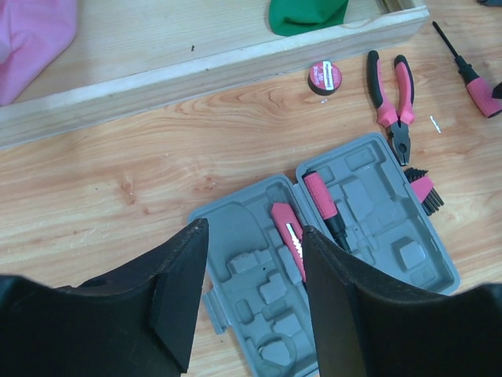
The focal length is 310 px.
Which way do you tap the screwdriver @ <478, 88>, right or left in this view, to open the gap between it and the pliers @ <396, 121>?
[A] left [B] right
[B] right
If the image is turned a quarter turn counterclockwise, does the pliers @ <396, 121> end up lower or higher than the screwdriver @ <478, 88>?
[A] lower [B] higher
[A] lower
